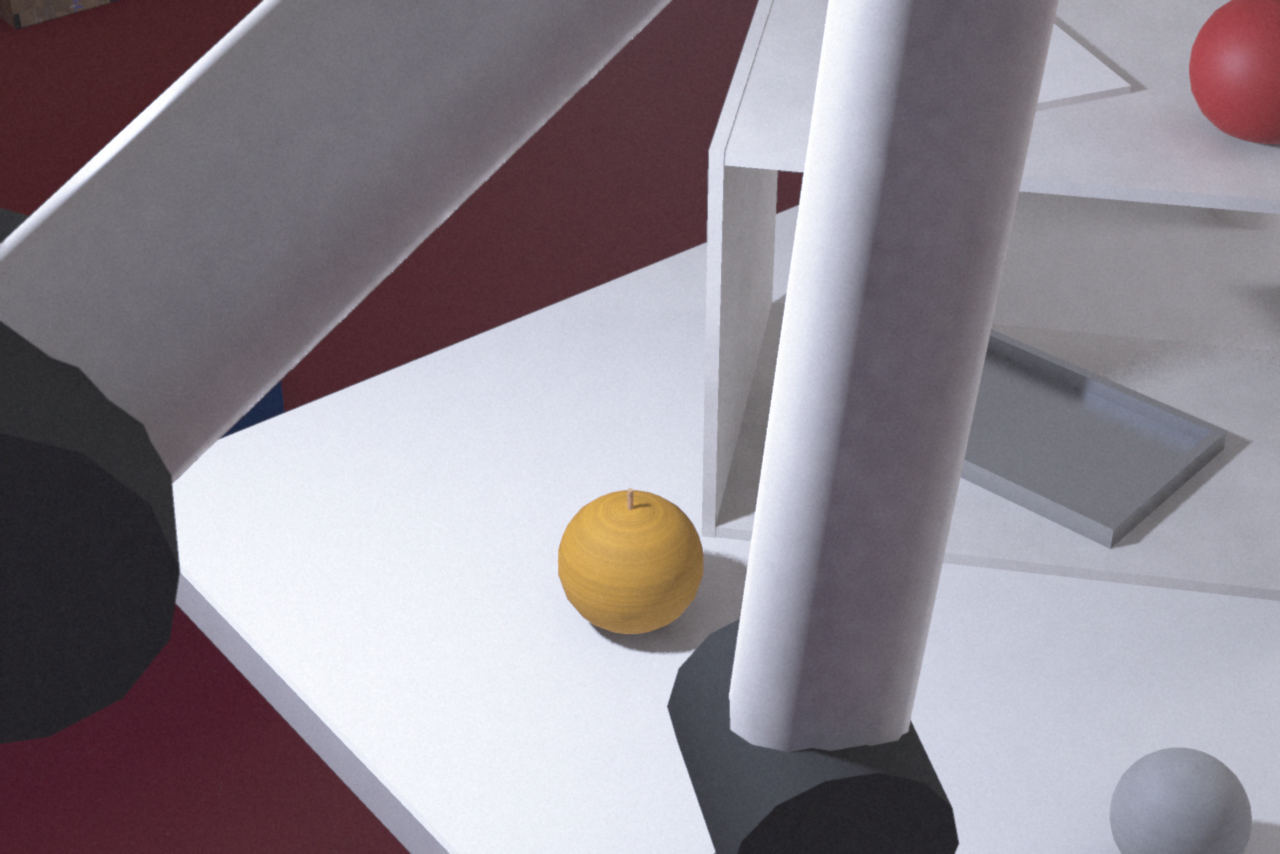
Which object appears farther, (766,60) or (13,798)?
(13,798)

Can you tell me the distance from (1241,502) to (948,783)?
245 mm

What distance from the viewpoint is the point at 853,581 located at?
68.1 centimetres

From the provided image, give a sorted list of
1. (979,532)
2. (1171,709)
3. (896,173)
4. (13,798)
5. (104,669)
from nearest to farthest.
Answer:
(104,669) → (896,173) → (1171,709) → (979,532) → (13,798)

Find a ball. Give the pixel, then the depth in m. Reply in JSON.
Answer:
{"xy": [1180, 806], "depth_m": 0.845}

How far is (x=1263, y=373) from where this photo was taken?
3.808 ft

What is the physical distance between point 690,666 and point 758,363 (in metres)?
0.410

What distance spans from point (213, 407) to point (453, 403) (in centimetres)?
68.6

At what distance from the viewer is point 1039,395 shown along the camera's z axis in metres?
1.139

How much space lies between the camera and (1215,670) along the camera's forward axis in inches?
38.62

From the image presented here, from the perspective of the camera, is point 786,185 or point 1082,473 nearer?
point 1082,473

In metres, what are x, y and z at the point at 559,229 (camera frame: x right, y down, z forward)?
(-0.113, -0.277, 3.119)

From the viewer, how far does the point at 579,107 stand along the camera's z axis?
134.70 inches

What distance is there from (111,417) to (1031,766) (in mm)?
577

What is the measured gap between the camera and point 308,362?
2.845 meters

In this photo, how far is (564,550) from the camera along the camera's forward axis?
0.982 meters

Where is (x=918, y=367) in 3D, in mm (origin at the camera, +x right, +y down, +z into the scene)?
(80, -17, 638)

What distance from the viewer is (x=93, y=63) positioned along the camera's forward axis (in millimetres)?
3547
